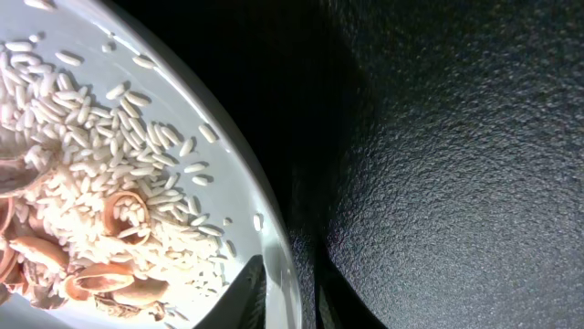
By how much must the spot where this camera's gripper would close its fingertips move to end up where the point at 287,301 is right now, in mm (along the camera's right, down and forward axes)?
(-1, 8, -4)

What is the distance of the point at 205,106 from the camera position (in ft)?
0.236

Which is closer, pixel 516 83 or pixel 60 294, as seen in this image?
pixel 516 83

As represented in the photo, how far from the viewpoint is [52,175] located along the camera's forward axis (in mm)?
82

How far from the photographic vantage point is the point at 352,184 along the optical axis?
0.083 meters

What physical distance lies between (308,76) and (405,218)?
0.048 metres

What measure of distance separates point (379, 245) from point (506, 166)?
40mm

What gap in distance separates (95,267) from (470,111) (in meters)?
0.116

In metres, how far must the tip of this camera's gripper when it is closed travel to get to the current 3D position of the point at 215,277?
0.026

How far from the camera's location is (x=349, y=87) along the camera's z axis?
0.071m

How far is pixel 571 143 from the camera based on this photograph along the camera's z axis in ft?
0.217

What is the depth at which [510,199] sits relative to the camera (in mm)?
75

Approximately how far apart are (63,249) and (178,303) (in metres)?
0.042

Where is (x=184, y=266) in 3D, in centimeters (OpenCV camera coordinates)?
(-3.5, 3.3, 9.6)

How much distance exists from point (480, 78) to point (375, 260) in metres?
0.059

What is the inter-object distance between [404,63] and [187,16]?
0.052 m

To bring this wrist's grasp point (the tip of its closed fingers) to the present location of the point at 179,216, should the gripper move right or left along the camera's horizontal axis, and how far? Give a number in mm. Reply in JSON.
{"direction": "left", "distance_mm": 32}

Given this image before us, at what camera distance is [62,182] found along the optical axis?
0.271 ft

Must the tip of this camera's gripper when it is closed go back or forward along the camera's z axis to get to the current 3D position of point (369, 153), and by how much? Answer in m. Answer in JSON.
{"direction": "back", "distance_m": 0.018}

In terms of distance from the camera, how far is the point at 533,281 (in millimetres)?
85

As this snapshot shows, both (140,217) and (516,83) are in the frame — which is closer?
(516,83)

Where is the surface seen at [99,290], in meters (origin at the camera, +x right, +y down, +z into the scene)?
(-0.063, 0.041, 0.096)

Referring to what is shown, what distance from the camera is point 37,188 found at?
0.083m

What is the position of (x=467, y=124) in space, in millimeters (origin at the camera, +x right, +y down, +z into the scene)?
(41, -9, 69)

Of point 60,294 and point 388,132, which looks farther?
point 60,294
